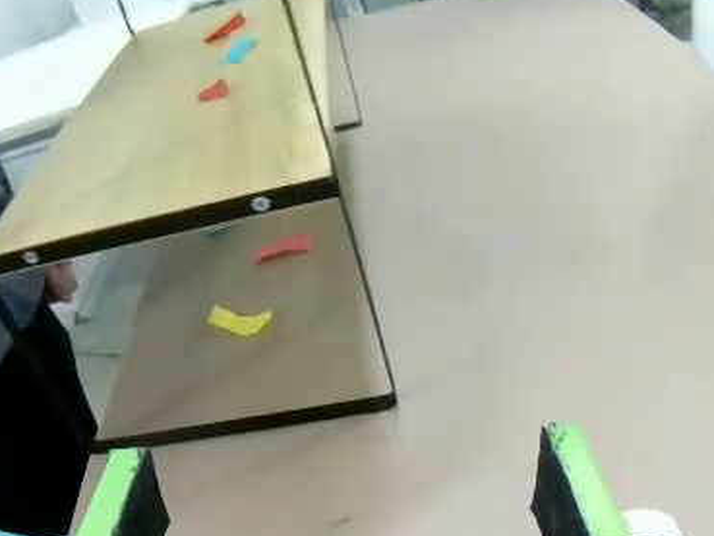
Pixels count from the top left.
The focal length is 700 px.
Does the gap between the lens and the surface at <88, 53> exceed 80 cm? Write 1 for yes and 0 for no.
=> 1
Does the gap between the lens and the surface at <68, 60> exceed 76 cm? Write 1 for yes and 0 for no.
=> 1
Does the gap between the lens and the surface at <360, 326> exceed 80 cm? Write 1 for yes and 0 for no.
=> 0
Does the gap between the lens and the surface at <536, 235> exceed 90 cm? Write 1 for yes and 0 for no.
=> 0
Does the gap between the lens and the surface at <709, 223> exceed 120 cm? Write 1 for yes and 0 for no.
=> 0
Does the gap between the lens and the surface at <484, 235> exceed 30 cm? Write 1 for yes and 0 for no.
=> 1
